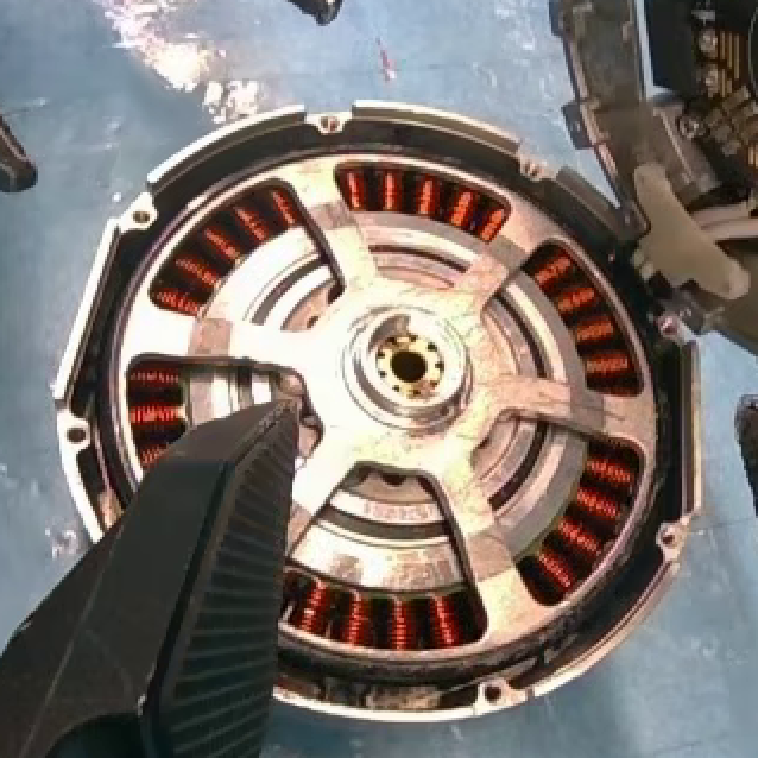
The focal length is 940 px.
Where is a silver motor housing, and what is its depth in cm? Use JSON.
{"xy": [376, 447], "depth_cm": 12.7}
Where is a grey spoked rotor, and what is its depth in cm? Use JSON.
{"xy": [405, 369], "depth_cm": 13.5}
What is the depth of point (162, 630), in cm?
6.4
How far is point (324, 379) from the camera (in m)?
0.130
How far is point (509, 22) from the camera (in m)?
0.225
